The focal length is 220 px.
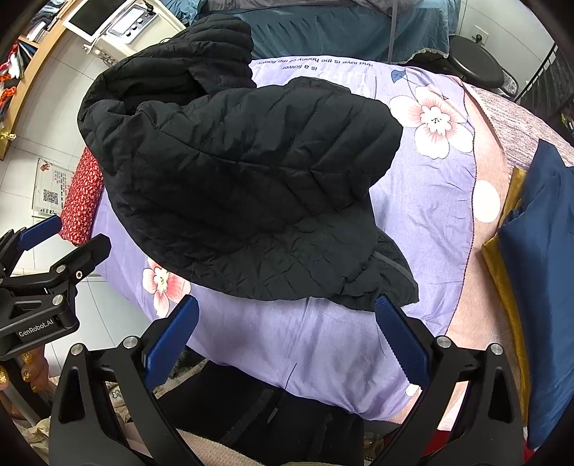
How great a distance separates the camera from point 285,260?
0.288m

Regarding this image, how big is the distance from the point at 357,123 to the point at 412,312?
1.124ft

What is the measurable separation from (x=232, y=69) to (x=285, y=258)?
0.314 meters

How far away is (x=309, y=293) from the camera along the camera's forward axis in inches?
11.67

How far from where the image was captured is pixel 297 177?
22.3cm

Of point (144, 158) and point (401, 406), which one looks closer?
point (144, 158)

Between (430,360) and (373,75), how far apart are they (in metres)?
0.645

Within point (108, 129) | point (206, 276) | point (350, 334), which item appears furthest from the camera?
point (350, 334)

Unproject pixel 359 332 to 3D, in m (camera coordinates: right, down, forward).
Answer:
(0.135, 0.181, 0.361)

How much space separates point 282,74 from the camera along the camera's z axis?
513 mm

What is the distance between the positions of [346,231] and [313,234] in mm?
47

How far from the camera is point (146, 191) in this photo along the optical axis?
15.2 cm

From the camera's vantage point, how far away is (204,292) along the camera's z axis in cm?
47.8

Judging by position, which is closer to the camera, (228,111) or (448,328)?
(228,111)

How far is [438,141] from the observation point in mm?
379

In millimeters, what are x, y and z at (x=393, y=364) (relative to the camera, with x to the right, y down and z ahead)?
(199, 242, 321)

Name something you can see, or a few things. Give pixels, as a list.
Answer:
- dark blue cloth (538, 280)

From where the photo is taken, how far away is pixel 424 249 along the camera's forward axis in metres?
0.364
